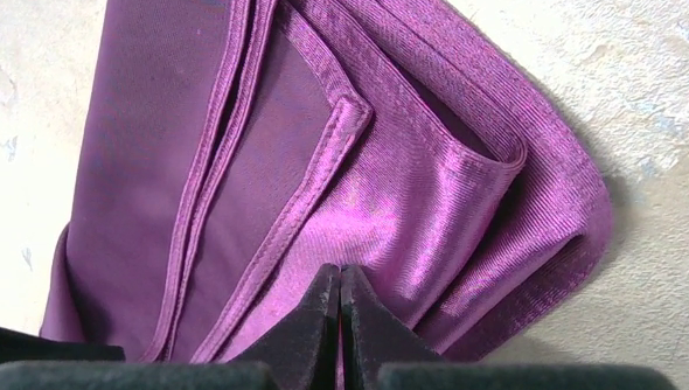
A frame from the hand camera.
<question>How far does the camera sit from the hemmed cloth at (401, 190), in centimeters?</question>
<answer>13.1 cm</answer>
<question>How far does the camera sit from the spot at pixel (112, 171), in centimeters?</question>
<answer>20.9 cm</answer>
<question>How far does the camera sit from the spot at pixel (385, 186), in centimeters?</question>
<answer>13.5 cm</answer>
<question>How far does the camera sit from the spot at pixel (447, 56), in centimeters?</question>
<answer>12.1 cm</answer>
<question>How far does the camera sit from the spot at pixel (682, 331), in centimeters?</question>
<answer>10.2 cm</answer>
<question>How far does the camera sit from the spot at pixel (541, 258), in centimeters?</question>
<answer>11.2 cm</answer>
<question>The spot at pixel (677, 129) is how far from the camera, in centimeters?</question>
<answer>9.7 cm</answer>
<question>The spot at pixel (105, 225) is how far from the camera, in centimeters?</question>
<answer>22.4 cm</answer>
